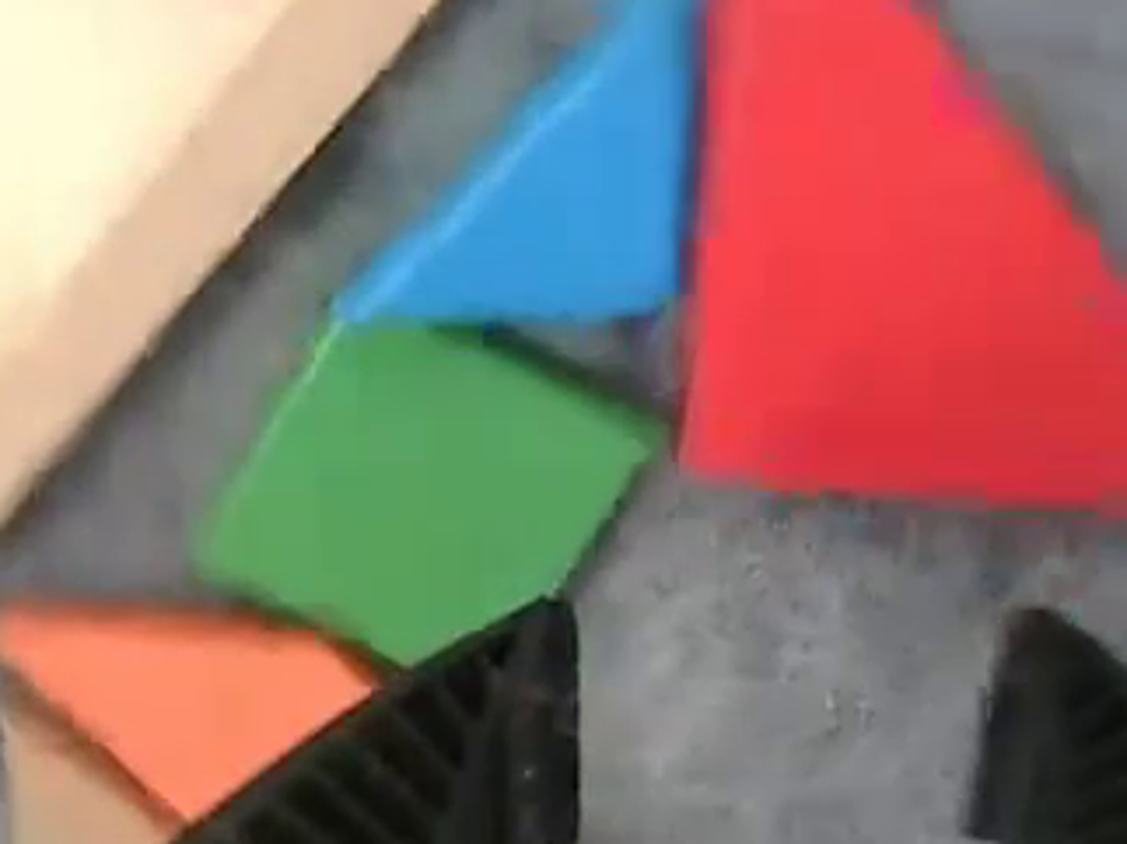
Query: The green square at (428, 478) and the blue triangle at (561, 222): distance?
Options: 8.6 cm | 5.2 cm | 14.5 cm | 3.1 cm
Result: 3.1 cm
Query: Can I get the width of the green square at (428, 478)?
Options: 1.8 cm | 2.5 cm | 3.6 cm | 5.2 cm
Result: 3.6 cm
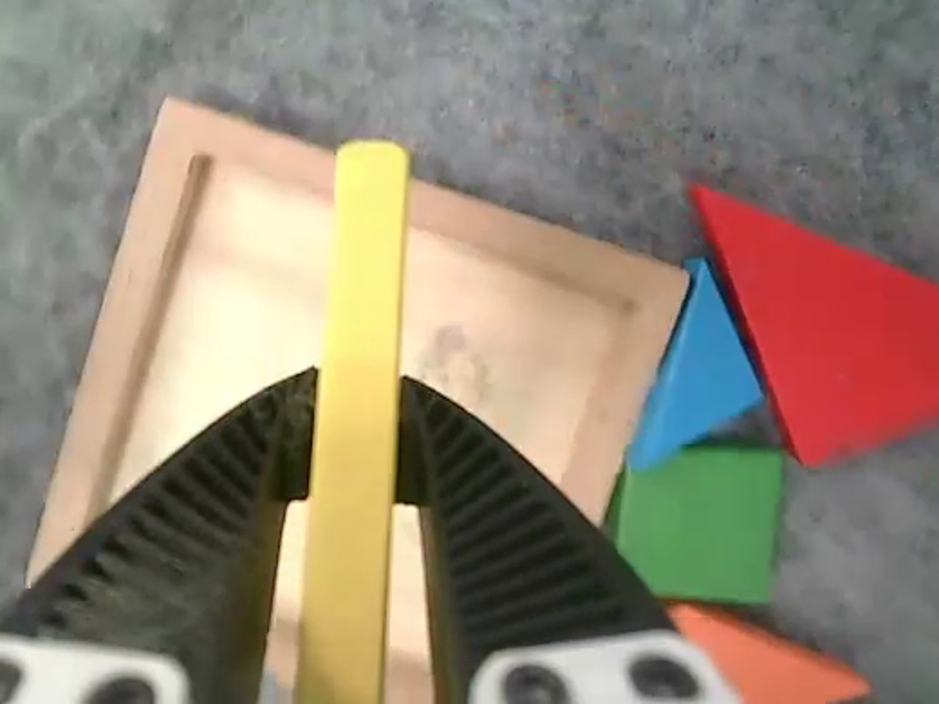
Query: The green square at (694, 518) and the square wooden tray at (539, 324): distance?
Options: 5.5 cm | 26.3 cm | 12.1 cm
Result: 5.5 cm
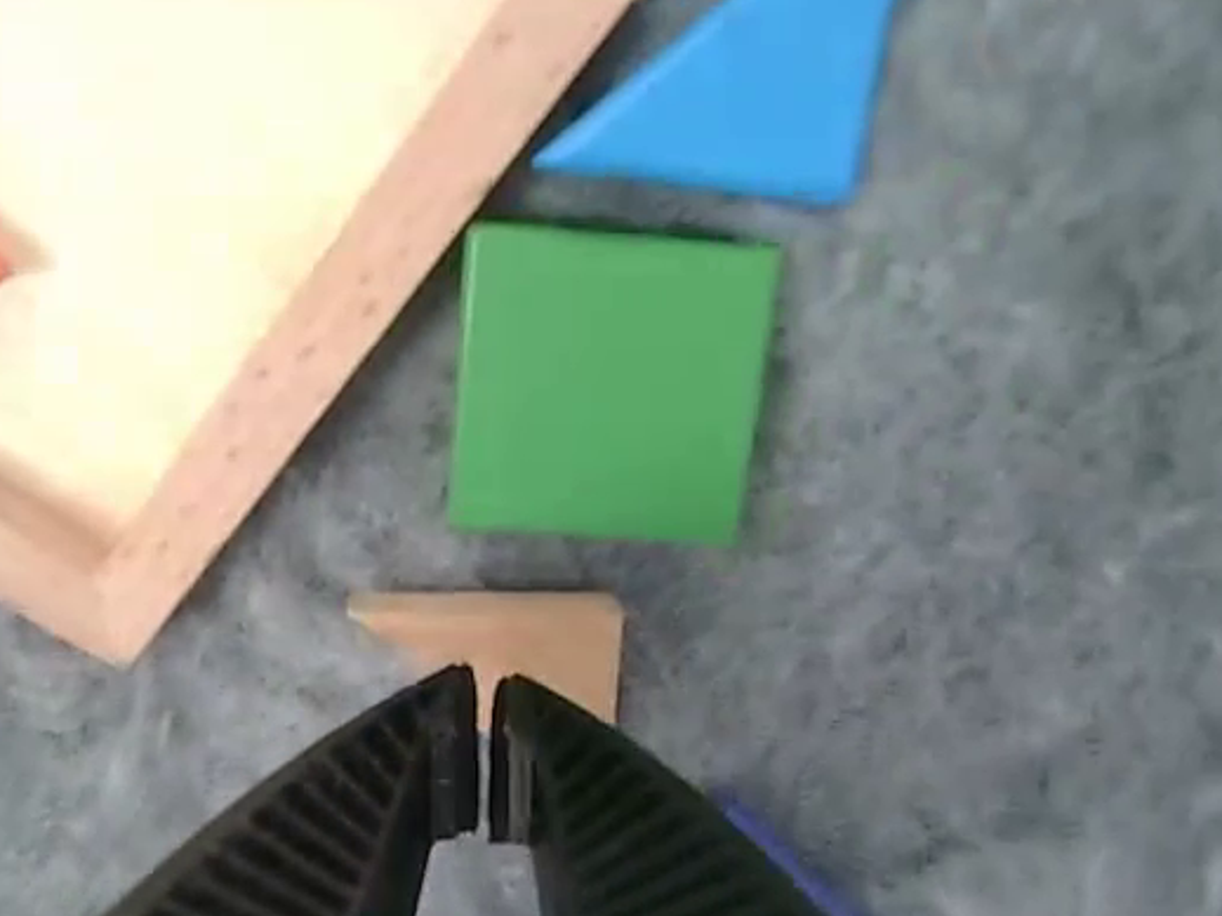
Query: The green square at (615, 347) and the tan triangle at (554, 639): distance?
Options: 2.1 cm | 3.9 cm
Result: 3.9 cm
